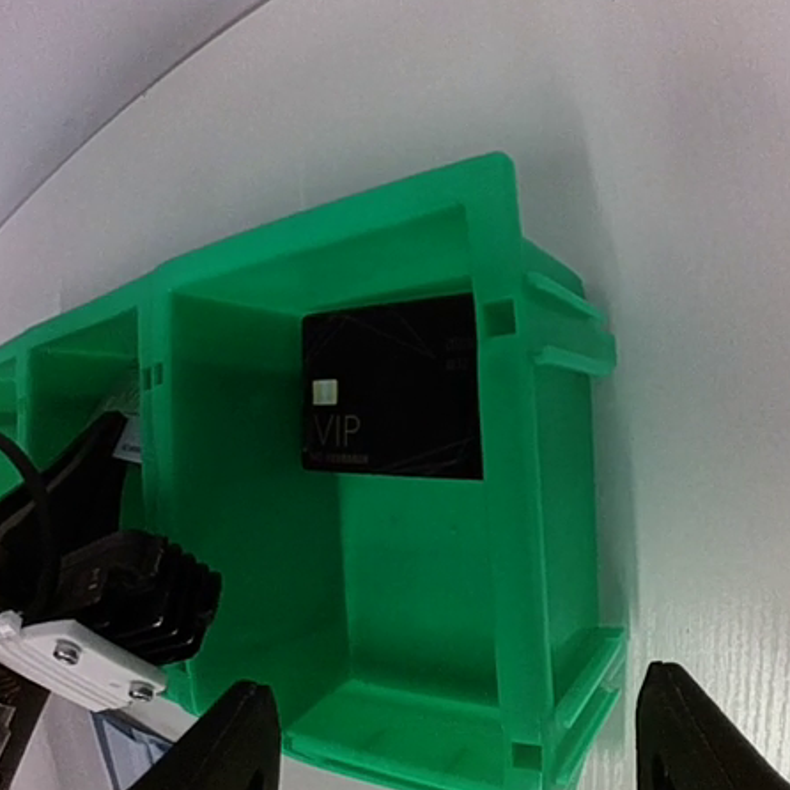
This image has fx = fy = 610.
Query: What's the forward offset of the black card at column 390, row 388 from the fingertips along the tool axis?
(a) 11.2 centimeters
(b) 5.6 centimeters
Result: a
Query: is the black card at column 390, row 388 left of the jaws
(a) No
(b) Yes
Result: b
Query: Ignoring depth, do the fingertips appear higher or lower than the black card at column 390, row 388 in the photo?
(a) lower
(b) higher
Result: a
